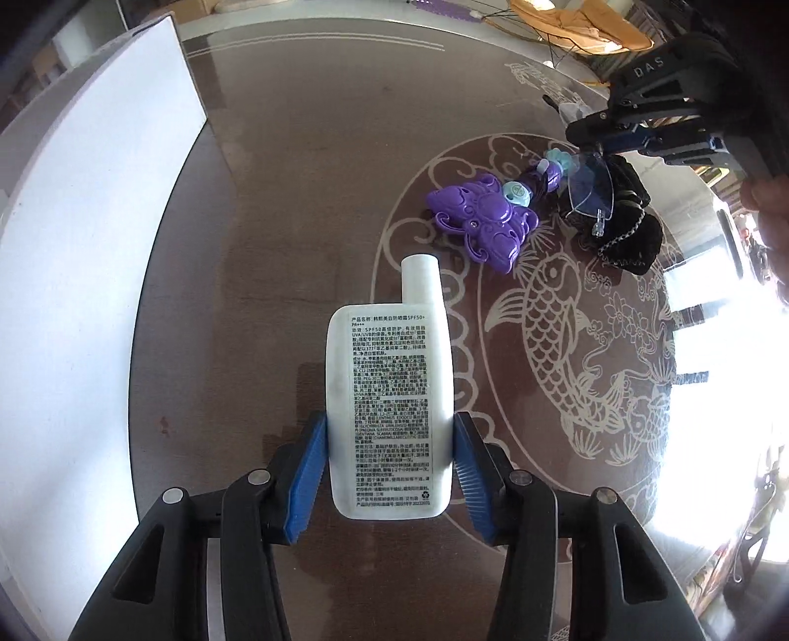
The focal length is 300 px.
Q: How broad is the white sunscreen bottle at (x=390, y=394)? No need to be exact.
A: The white sunscreen bottle at (x=390, y=394): about 5 centimeters.
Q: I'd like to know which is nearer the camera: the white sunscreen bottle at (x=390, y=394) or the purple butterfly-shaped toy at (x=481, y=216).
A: The white sunscreen bottle is closer to the camera.
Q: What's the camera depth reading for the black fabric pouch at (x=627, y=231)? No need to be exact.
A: That's 16 centimeters.
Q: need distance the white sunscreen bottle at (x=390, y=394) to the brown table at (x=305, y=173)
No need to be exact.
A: The distance is about 14 centimeters.
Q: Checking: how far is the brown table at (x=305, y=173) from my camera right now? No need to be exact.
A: That's 16 centimeters.
